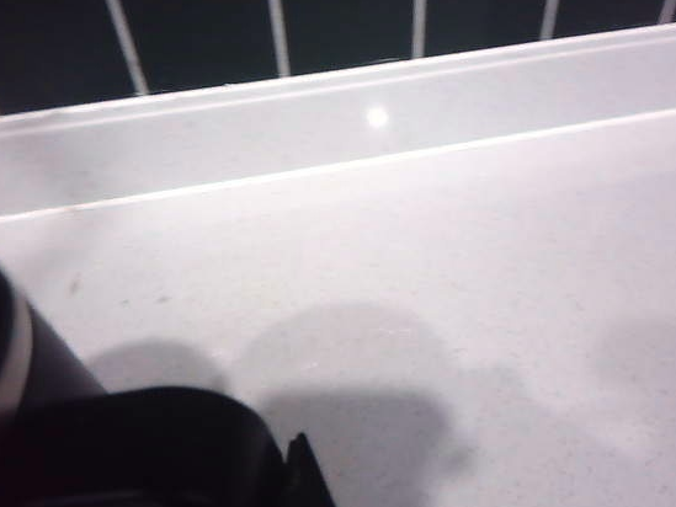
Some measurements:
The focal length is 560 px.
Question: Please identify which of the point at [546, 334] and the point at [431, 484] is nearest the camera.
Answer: The point at [431, 484].

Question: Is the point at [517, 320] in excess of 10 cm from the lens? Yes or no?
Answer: Yes.

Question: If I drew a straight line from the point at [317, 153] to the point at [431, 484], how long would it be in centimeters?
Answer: 19.6 cm.

